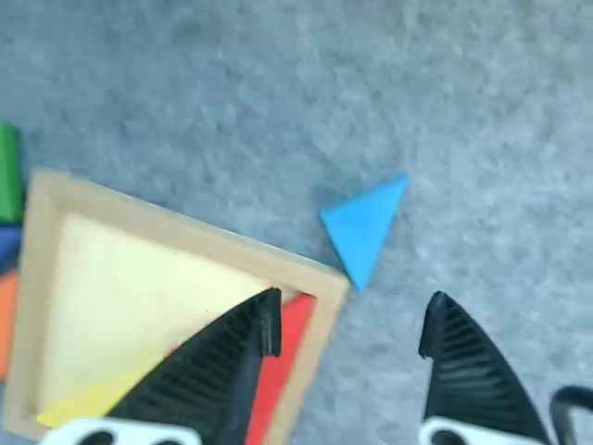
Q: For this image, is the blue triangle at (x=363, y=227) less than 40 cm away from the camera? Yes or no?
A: yes
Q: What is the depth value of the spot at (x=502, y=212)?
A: 16 cm
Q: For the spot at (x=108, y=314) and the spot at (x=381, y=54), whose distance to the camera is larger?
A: the spot at (x=108, y=314)
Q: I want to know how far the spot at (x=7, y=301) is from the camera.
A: 16 cm
